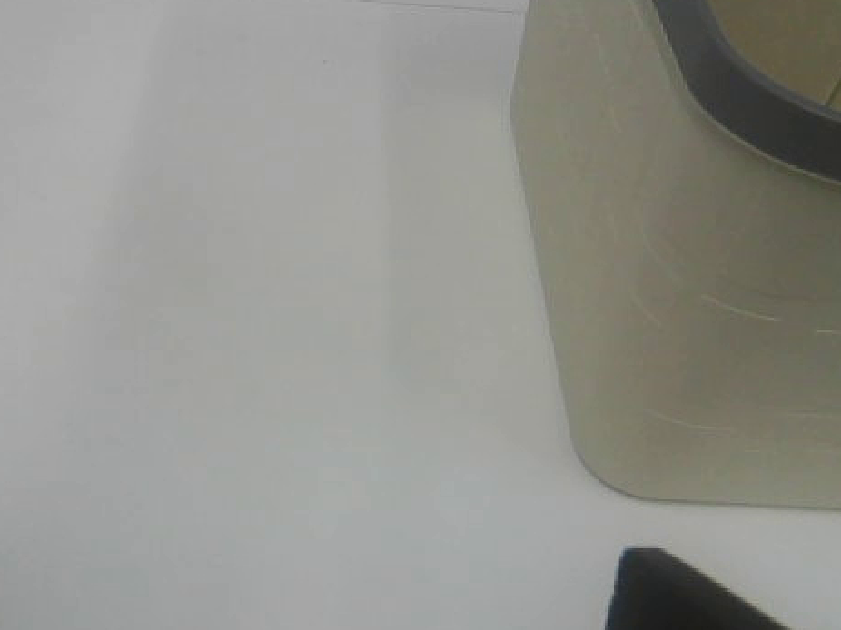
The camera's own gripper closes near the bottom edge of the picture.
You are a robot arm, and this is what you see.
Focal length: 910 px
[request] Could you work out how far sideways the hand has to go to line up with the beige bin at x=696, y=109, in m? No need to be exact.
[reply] 0.12 m to the right.
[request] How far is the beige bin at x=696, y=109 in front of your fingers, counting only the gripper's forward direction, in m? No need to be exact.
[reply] Approximately 0.18 m.
